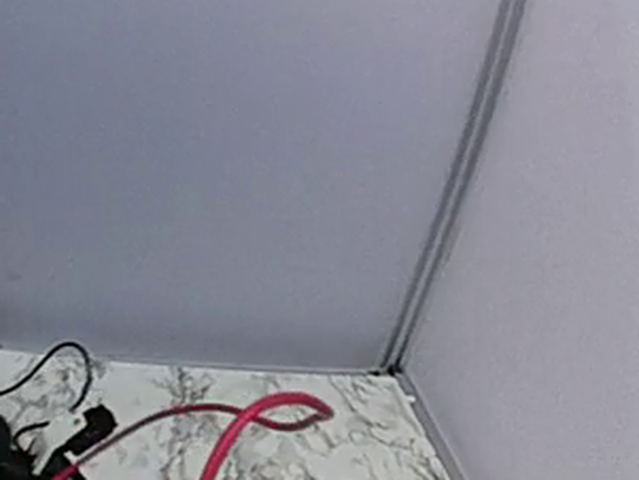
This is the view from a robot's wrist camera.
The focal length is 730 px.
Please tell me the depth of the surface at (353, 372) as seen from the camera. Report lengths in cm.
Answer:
118.0 cm
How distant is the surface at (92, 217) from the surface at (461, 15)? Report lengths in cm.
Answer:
59.0 cm
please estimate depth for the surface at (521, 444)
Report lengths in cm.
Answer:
90.4 cm
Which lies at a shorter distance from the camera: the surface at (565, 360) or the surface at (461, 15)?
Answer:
the surface at (565, 360)
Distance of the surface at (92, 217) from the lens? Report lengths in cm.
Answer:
97.4 cm
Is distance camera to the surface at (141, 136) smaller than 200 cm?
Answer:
yes
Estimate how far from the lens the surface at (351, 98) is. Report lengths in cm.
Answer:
100.3 cm
